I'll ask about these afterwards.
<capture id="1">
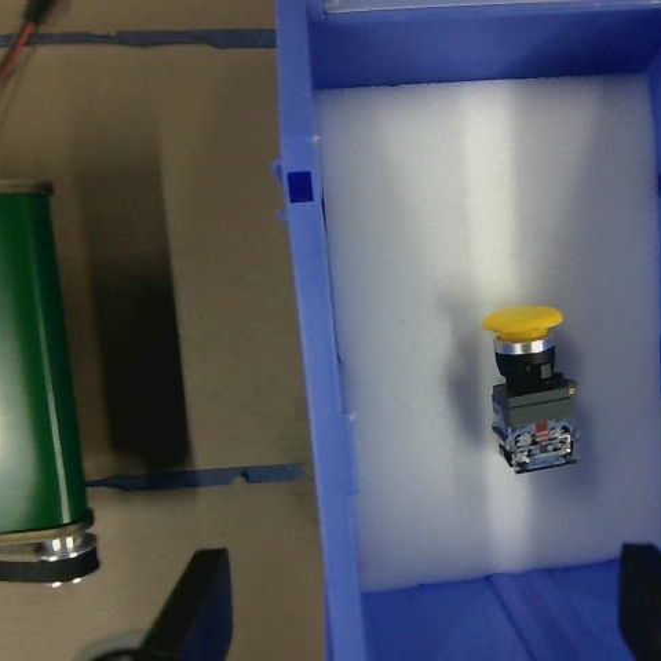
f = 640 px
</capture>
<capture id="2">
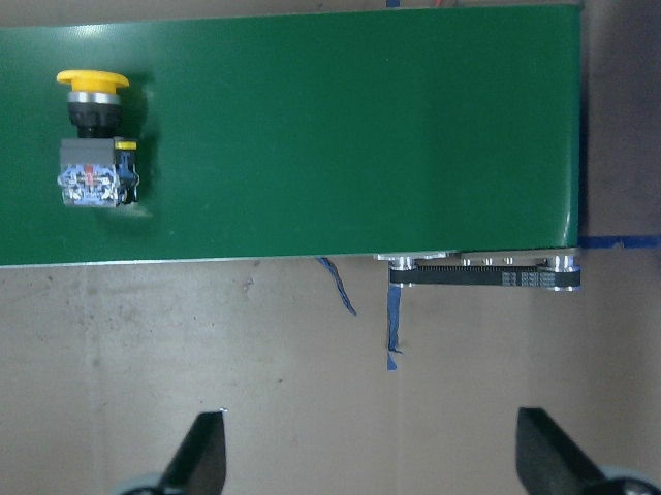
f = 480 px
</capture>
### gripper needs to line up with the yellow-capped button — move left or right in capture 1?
right

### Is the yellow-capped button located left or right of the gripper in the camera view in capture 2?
left

